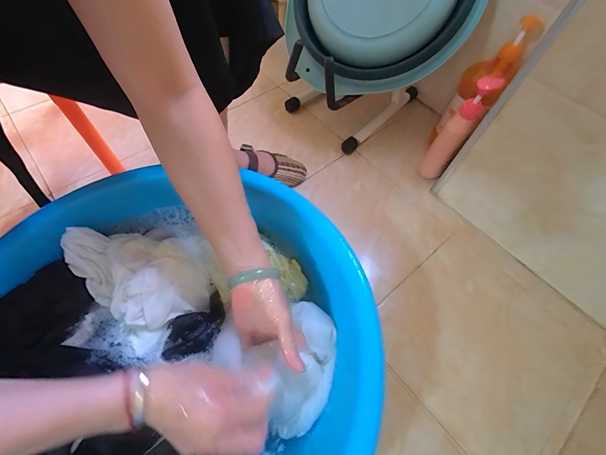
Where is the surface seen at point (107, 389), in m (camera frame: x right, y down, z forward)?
(-0.169, 0.140, 0.251)

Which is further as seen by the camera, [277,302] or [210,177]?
[277,302]

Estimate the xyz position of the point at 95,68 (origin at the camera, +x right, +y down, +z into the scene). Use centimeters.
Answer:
(-29.7, -22.7, 41.0)

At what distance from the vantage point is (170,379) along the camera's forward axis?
0.274 metres

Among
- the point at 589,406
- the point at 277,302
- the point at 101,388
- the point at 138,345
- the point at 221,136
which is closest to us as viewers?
the point at 101,388

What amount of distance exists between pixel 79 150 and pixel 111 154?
0.150 meters

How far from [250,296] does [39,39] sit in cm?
43.0

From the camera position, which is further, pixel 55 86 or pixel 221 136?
pixel 55 86

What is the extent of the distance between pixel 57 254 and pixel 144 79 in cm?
29.3

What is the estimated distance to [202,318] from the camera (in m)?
0.398

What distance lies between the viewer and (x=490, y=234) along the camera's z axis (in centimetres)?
58.8

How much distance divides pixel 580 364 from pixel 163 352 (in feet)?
2.143

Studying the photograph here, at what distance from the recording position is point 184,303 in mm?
403

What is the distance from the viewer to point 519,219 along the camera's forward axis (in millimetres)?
516

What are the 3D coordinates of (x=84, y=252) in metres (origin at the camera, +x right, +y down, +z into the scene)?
(-0.302, 0.035, 0.398)

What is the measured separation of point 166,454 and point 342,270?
0.296m

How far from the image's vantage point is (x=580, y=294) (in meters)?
0.508

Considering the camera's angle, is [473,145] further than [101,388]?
Yes

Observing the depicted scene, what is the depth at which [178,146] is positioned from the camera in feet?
0.966

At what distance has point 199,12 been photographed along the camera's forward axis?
294 millimetres

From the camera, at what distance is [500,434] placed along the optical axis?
43.0cm

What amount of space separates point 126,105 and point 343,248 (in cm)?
40.1

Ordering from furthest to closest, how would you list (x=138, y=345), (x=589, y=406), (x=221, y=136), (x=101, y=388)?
1. (x=589, y=406)
2. (x=138, y=345)
3. (x=221, y=136)
4. (x=101, y=388)
